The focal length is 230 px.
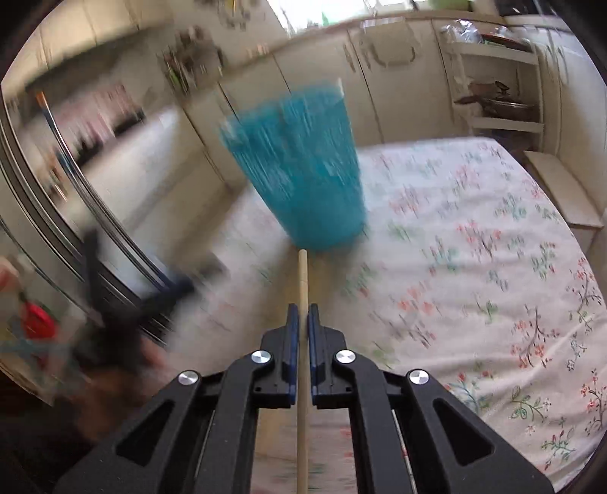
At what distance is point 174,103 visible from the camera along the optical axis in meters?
1.462

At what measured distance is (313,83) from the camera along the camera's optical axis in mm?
873

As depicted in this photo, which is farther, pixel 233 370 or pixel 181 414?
pixel 233 370

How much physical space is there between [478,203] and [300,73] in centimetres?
102.2

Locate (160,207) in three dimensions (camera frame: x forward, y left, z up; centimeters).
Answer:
(110.8, 79.9, 25.8)

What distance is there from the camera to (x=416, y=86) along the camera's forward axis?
0.719 meters

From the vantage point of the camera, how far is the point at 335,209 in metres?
0.222

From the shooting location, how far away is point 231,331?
231 millimetres

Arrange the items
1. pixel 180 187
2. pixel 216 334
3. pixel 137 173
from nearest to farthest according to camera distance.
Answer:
pixel 216 334 → pixel 137 173 → pixel 180 187

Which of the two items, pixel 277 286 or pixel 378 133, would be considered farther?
pixel 378 133

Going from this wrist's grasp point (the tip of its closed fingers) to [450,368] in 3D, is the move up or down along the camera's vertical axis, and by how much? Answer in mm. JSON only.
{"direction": "down", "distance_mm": 45}

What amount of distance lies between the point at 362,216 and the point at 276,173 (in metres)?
0.115

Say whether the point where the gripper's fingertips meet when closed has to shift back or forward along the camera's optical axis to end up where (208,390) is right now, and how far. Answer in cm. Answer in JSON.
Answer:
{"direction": "back", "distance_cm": 6.4}

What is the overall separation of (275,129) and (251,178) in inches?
2.47

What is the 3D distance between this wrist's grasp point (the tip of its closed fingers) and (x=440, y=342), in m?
0.108

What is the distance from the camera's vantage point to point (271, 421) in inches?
5.82

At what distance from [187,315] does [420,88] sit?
1114 millimetres

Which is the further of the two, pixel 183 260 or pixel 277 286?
pixel 183 260

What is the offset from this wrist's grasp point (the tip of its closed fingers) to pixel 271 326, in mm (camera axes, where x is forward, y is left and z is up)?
(90, 32, -34)

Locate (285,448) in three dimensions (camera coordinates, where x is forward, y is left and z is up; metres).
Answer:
(0.128, 0.013, -0.145)

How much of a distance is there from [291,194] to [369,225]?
0.364 ft

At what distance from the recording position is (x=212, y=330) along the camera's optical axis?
0.785 feet

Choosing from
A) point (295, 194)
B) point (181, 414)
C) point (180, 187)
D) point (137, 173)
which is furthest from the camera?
point (180, 187)

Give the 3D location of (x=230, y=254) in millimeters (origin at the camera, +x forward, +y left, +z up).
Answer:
(327, 107, -1)

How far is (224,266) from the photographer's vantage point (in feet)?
1.031

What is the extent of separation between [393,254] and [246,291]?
6.66 inches

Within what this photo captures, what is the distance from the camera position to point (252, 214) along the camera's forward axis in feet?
1.247
